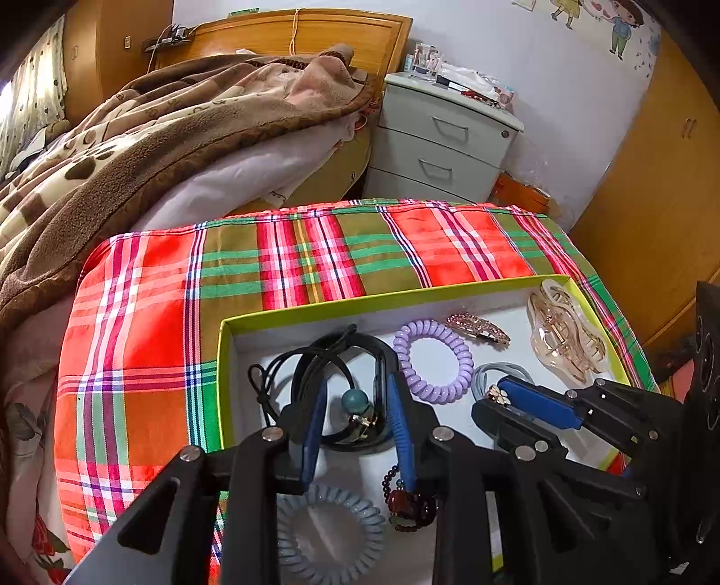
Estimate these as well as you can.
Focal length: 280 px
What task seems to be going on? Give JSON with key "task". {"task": "picking up or sorting hair accessories in a box"}
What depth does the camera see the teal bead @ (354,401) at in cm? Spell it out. thirteen centimetres
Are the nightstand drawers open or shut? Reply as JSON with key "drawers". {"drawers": "shut"}
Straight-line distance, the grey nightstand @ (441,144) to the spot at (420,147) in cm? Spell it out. six centimetres
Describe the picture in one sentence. A black gripper with blue pads reaches over a green-rimmed box of hair ties and clips on a plaid cloth, with a bed and a grey nightstand behind.
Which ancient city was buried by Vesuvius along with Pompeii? Herculaneum was buried by the eruption of Vesuvius in AD 79, along with Pompeii.
